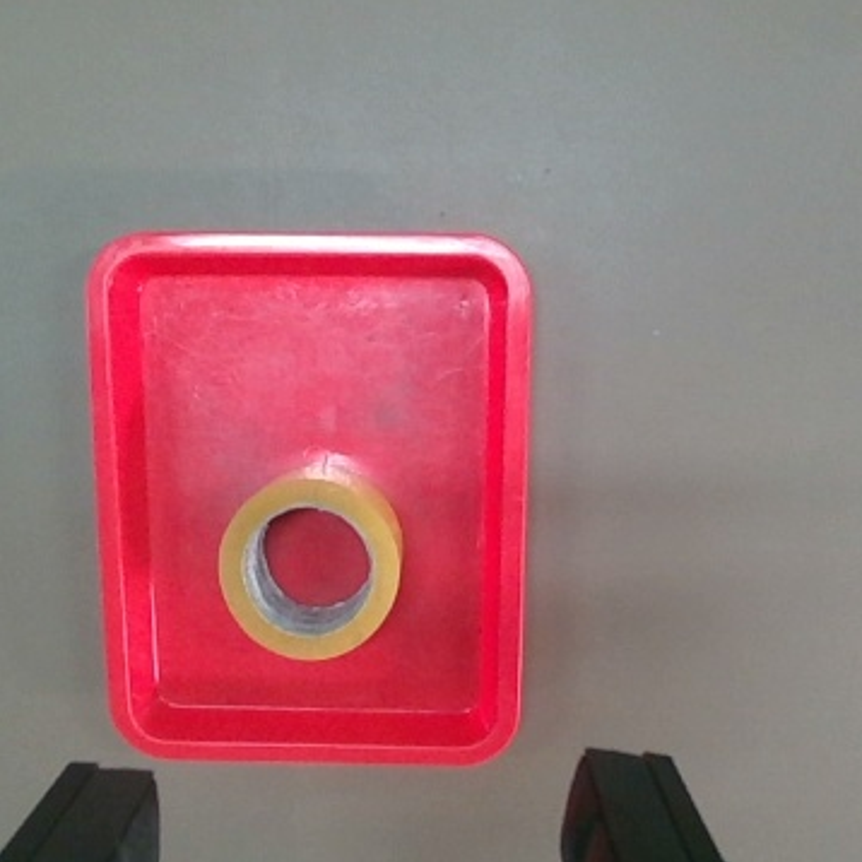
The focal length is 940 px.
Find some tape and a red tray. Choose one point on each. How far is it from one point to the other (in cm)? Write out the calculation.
Tape: at (302, 632), depth ≈ 57.8 cm
Red tray: at (254, 357), depth ≈ 58.9 cm
Offset in the image plane ≈ 17.4 cm
Depth offset = 58.9 - 57.8 = 1.1 cm
Straight-line distance = √(offset in the image plane² + depth offset²) = √(17.4² + 1.1²) = 17.4 cm
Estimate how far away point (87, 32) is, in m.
0.56
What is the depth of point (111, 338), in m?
0.56
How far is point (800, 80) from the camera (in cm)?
55.0
